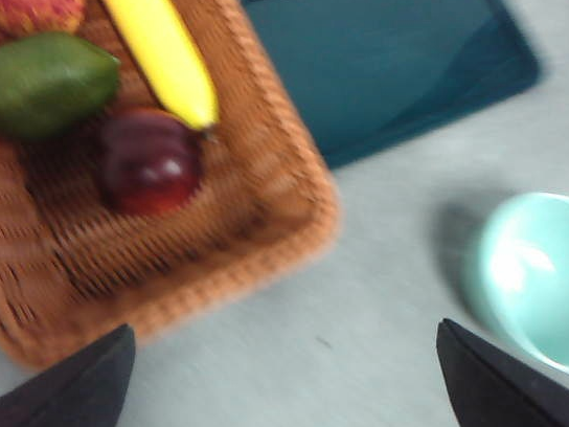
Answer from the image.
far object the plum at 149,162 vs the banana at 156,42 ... The banana
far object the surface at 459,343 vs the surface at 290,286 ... The surface at 290,286
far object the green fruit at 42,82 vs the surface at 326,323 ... The surface at 326,323
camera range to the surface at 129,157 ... 26.2 centimeters
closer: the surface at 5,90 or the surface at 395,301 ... The surface at 5,90
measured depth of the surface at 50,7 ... 29.5 centimeters
